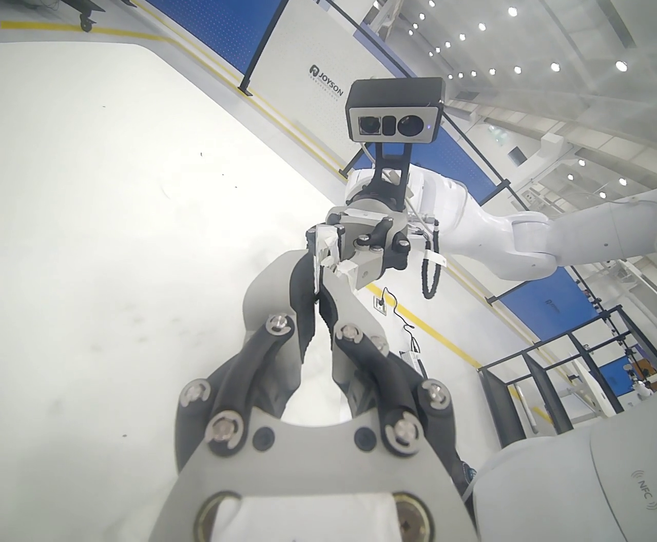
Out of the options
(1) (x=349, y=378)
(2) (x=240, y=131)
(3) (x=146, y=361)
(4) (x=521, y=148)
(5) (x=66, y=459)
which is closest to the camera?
(1) (x=349, y=378)

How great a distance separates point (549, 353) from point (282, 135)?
5805 mm

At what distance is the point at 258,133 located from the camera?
8.485ft

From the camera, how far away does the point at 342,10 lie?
2.197 m

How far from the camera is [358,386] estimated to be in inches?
3.46

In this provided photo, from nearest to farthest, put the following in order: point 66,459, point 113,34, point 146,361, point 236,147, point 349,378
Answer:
1. point 349,378
2. point 66,459
3. point 146,361
4. point 236,147
5. point 113,34

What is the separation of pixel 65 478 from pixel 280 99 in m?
3.432

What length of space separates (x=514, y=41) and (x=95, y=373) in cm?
666.4

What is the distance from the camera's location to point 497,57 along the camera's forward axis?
14.810 ft

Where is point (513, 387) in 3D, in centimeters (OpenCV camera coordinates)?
(221.2, 131.8, 267.3)

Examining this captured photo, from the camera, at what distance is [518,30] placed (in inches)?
142.58

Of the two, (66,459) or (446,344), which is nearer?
(66,459)

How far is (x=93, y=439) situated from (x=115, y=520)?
4.8 cm

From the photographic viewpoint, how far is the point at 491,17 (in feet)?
12.560

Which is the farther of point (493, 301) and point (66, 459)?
point (493, 301)

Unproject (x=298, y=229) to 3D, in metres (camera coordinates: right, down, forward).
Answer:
(-0.037, -0.076, 0.447)

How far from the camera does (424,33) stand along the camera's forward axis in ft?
17.397

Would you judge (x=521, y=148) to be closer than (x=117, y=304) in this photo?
No

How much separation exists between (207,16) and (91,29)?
4.139 ft

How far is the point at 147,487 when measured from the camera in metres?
0.142

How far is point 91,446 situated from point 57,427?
0.023m

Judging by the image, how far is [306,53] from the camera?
8.089 ft

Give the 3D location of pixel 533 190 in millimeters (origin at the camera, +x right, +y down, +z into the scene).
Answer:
(4108, -1559, 4490)
